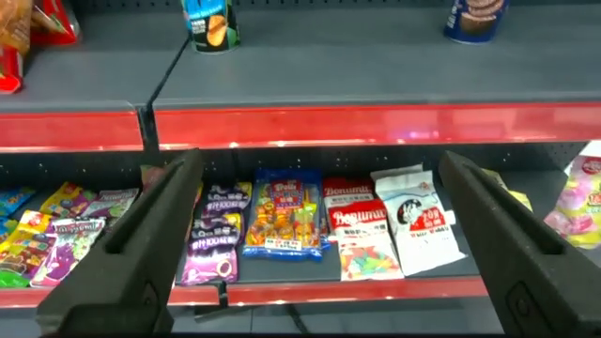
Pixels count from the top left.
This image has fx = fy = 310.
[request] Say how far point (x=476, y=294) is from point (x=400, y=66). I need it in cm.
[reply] It comes to 53.7 centimetres.
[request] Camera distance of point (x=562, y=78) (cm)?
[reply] Around 33.0 centimetres.
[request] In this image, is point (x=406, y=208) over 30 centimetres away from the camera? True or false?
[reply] True
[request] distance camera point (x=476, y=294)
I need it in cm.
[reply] Depth: 64.4 centimetres.
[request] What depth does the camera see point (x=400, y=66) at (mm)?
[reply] About 363 millimetres from the camera.
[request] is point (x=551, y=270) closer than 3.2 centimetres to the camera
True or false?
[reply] False
